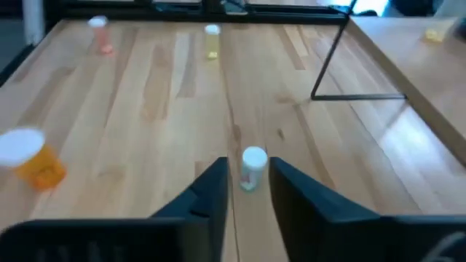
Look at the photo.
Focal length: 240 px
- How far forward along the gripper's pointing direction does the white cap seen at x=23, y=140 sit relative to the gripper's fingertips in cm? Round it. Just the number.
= 13
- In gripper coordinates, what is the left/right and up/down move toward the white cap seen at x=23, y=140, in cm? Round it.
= left: 23 / down: 4
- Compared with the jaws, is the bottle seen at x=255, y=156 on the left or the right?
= right
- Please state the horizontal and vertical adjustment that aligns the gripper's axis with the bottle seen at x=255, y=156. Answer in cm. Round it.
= right: 1 / down: 6
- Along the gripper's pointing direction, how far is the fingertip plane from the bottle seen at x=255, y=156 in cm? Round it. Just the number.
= 13
